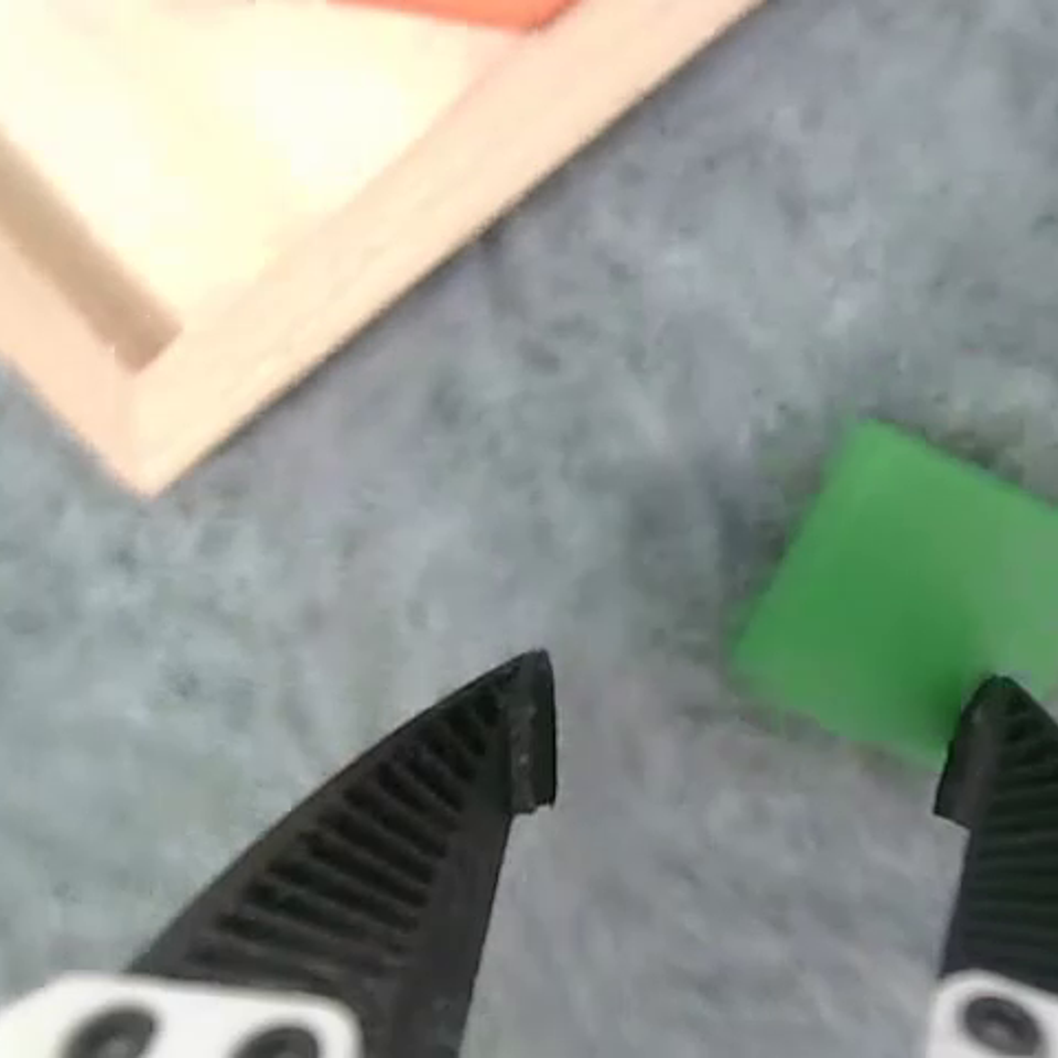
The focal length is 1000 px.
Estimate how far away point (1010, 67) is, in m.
0.110
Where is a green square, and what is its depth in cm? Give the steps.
Position in the image: (929, 578)
Opposite edges: (795, 542), (1057, 682)
Size in the image = √((1057 - 795)² + (682 - 542)²) = 297 px
True size ≈ 3.9 cm
Distance = focal length · true size / size in the image = 1000 · 3.9 / 297 = 13.1 cm
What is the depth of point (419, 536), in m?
0.126
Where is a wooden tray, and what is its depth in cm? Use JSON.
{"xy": [170, 197], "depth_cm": 10.9}
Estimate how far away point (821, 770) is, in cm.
14.1
